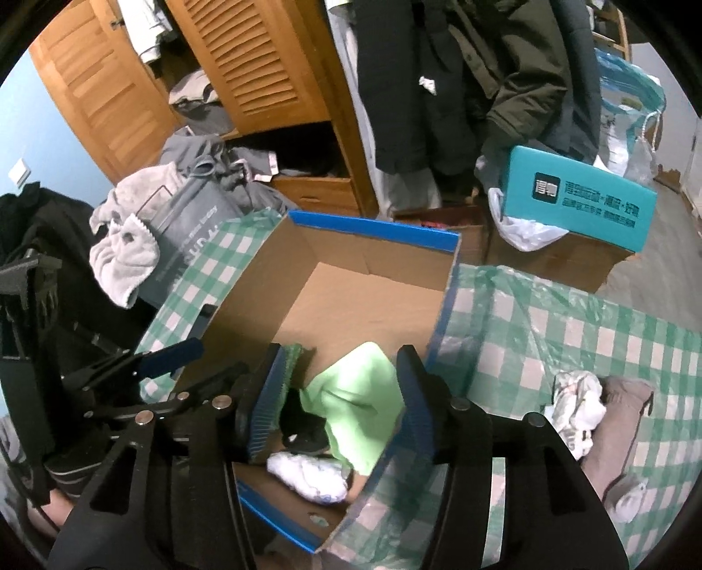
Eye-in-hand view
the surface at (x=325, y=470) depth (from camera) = 0.218 metres
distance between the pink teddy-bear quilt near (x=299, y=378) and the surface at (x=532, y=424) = not found
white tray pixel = no white tray in this image
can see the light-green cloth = yep
